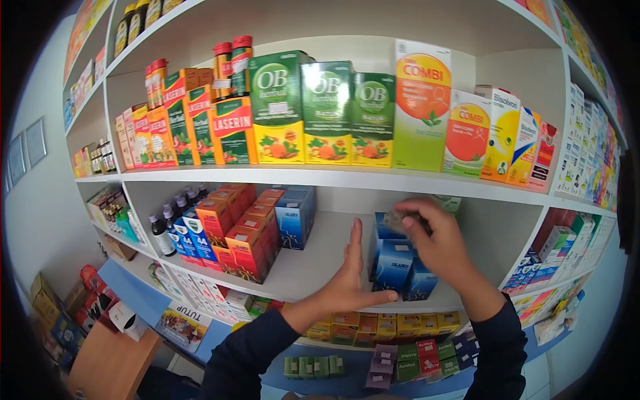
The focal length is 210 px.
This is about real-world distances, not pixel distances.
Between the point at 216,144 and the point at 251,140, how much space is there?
0.053 metres

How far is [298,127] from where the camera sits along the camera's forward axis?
8.10 inches

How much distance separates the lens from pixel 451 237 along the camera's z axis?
0.656 feet

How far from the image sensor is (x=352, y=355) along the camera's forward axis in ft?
1.420

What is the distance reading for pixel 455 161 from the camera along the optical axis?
0.623 ft

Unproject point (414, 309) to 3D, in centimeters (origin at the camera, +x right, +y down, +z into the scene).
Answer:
(17.6, 20.2, 32.4)

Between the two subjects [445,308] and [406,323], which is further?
[406,323]

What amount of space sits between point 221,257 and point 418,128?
1.292 feet

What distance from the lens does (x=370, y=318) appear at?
1.436 ft

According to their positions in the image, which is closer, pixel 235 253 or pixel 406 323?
pixel 235 253

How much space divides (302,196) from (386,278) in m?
0.239

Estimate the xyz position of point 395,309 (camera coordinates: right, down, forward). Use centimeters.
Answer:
(13.9, 20.0, 32.9)

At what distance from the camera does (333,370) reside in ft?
1.173

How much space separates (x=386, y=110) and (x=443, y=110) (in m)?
0.064

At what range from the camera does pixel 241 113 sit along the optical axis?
206 millimetres

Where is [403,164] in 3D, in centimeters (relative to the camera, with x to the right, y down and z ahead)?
(9.0, -4.2, 20.9)

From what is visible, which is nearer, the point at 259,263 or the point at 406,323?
the point at 259,263

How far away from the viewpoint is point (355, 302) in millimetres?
252

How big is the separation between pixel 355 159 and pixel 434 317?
454mm

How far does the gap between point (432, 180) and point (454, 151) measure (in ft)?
0.139

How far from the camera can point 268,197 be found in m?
0.440
